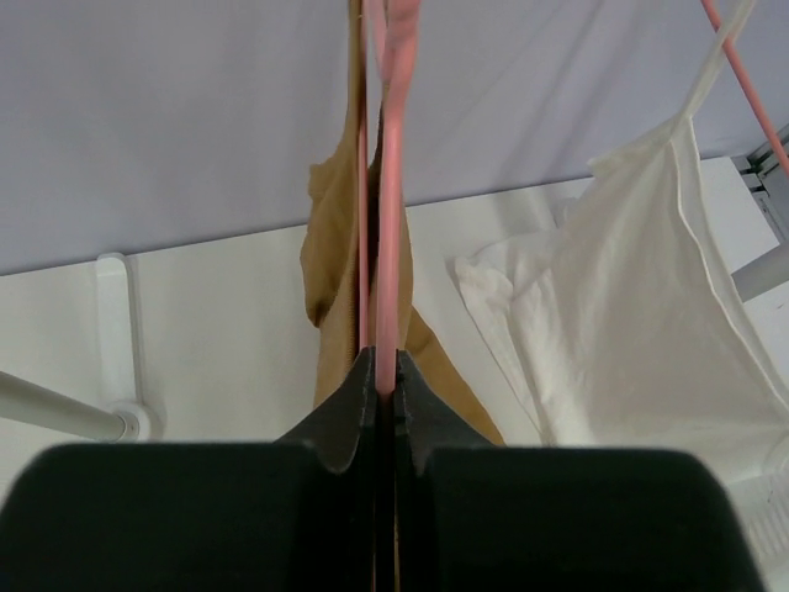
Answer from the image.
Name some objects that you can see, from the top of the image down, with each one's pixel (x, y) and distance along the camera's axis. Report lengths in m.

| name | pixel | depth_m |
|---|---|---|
| white metal pole | [771, 270] | 0.331 |
| white cloth | [625, 323] | 0.399 |
| white plastic bracket | [117, 332] | 0.474 |
| white metal pole | [21, 400] | 0.278 |

